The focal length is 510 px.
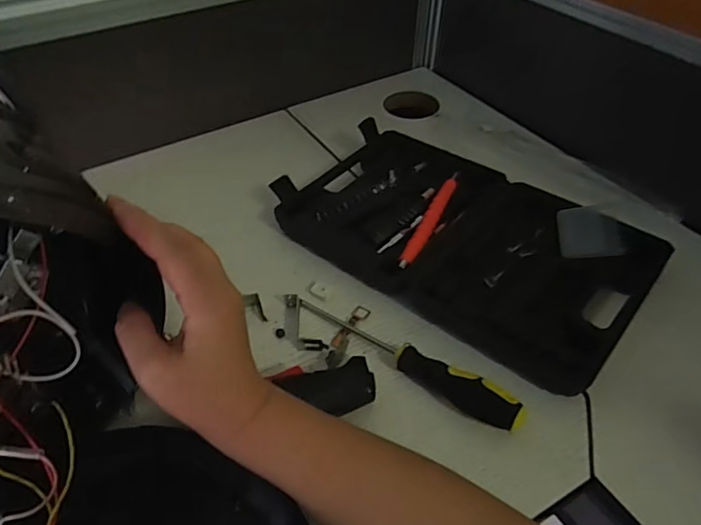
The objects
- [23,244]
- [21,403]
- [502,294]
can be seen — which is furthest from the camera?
[502,294]

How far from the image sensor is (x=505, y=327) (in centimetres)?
45.3

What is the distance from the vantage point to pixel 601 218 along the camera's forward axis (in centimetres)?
51.1

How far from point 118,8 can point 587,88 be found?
2.401 ft

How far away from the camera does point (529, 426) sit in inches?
15.62

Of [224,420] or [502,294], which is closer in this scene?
[224,420]

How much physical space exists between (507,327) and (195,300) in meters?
0.290

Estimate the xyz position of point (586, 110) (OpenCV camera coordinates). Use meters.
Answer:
(0.401, -0.257, 0.910)

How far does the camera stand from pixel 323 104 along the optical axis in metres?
0.754

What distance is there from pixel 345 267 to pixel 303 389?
0.517ft

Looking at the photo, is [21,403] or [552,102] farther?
[552,102]

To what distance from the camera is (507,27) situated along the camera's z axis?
99.6 centimetres

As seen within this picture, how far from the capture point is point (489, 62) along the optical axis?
1048 millimetres

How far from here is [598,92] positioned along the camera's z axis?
87.8 centimetres

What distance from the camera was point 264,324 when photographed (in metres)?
0.465

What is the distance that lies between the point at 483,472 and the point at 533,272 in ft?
0.688

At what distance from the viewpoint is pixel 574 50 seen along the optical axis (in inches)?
35.41

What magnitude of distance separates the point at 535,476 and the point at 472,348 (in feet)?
0.375

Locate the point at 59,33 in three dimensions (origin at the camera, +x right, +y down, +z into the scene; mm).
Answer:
(-323, -253, 560)

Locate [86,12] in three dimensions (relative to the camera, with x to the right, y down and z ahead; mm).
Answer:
(-295, -278, 566)

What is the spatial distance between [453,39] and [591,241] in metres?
0.725

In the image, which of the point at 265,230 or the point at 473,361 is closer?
the point at 473,361

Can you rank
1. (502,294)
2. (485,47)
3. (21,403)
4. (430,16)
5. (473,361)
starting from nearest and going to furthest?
(21,403) < (473,361) < (502,294) < (430,16) < (485,47)
